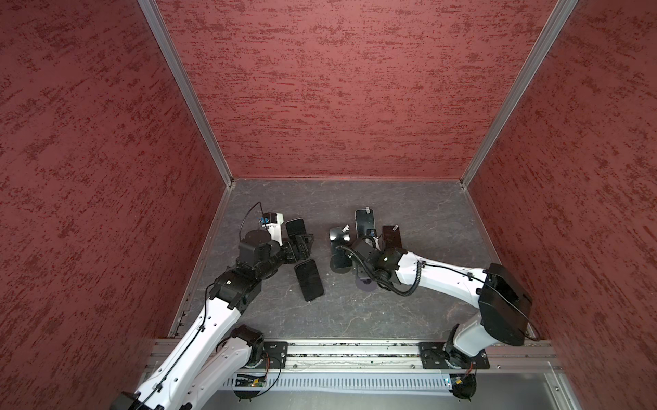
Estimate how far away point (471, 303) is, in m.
0.48
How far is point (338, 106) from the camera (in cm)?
95.2
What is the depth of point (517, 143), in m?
0.93
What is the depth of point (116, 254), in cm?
63.2
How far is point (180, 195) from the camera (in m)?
0.89
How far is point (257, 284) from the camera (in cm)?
54.3
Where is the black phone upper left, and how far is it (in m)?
(293, 227), 0.912 m
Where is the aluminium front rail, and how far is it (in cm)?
(301, 354), 77.0 cm
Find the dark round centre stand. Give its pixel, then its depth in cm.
(342, 270), 92.4 cm
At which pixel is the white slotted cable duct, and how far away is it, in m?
(254, 384), 0.729 m
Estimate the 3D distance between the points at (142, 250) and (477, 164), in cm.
134.7
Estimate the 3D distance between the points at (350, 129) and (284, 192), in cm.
42.7
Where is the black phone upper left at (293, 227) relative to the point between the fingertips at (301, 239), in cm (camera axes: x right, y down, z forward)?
-5.2, -2.0, 15.9
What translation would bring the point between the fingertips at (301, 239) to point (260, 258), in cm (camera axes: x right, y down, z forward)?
-6.5, 1.5, -19.4
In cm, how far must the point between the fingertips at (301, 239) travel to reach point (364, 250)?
20.5
